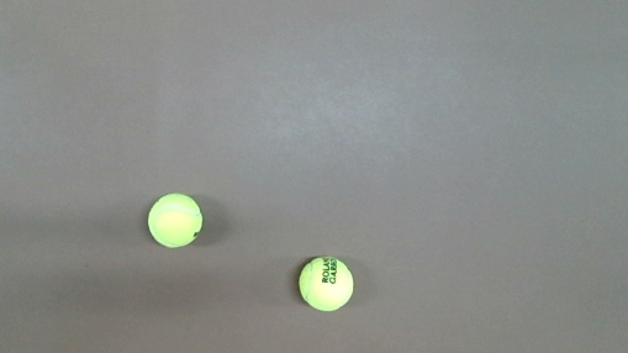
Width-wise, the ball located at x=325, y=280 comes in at 67 mm.
